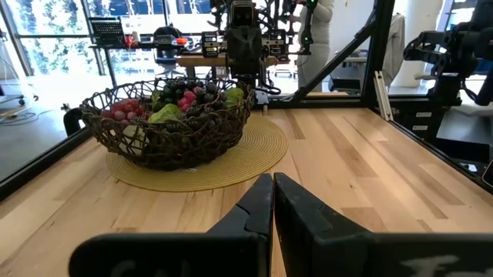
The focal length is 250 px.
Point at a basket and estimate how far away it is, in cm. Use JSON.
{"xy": [173, 145], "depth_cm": 37.6}
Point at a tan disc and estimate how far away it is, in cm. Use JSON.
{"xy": [259, 151], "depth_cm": 49.6}
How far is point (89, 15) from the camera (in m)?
3.713
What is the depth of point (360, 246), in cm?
3.8
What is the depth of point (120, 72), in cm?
429.8
